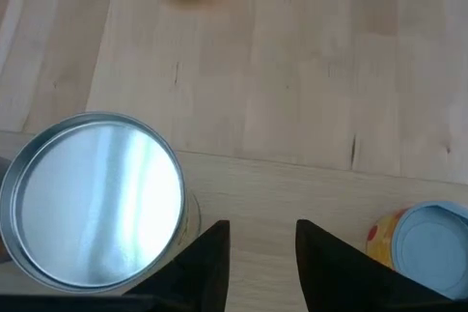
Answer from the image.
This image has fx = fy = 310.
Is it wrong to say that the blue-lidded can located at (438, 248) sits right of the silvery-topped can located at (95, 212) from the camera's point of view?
No.
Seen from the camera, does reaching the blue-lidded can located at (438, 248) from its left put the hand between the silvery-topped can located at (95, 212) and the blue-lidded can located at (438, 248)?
Yes.
